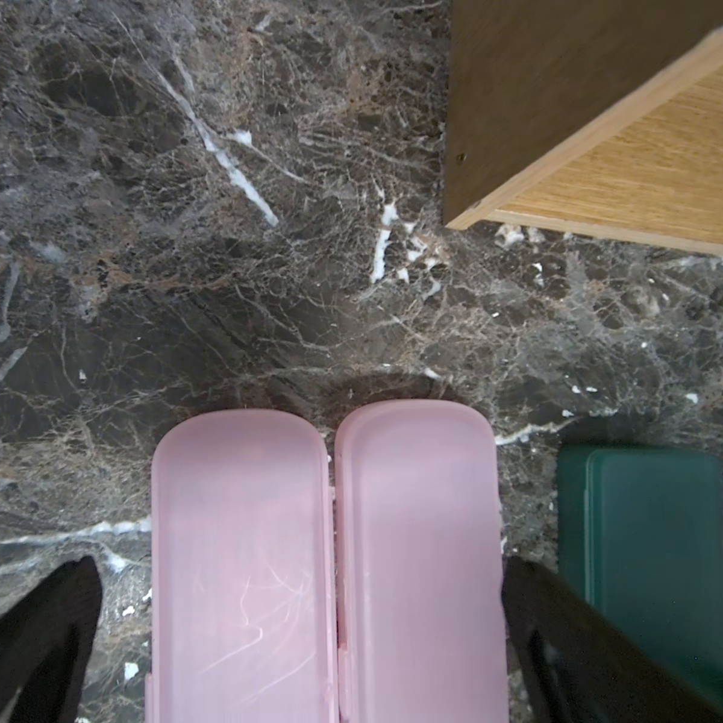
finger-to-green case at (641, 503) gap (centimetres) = 17.8
